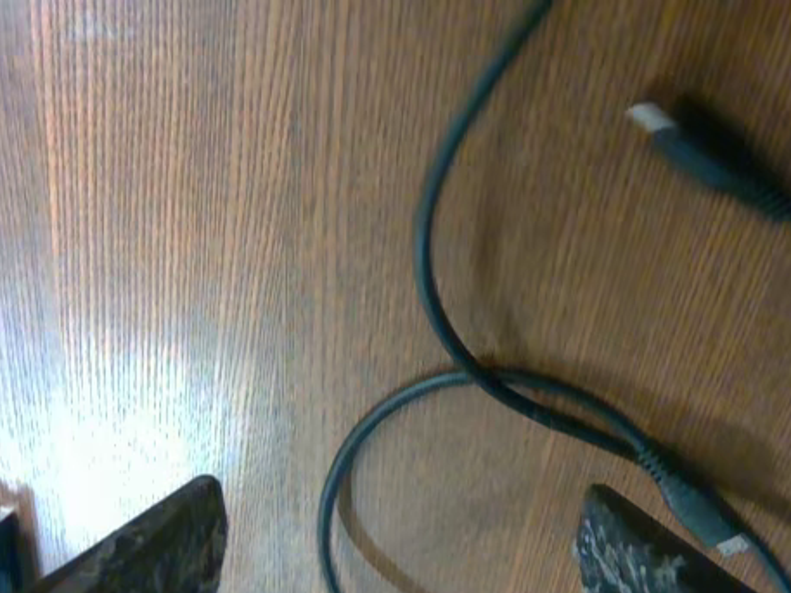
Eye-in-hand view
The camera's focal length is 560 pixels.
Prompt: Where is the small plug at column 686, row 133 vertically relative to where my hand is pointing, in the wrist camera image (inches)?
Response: up 1.9

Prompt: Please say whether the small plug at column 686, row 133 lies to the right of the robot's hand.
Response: yes

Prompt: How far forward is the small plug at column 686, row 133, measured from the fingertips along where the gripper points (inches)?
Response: 3.6

